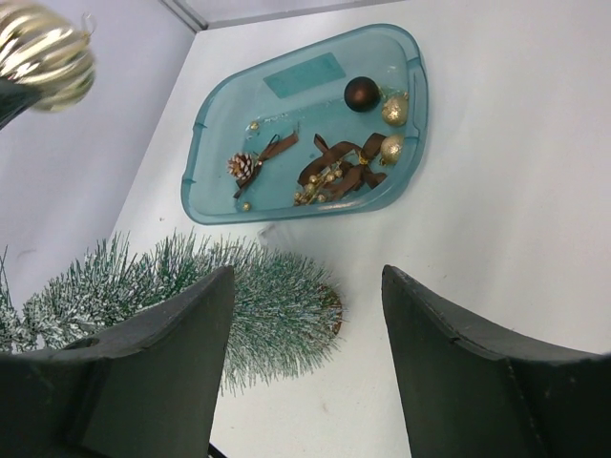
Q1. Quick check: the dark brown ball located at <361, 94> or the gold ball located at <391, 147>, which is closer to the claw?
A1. The gold ball.

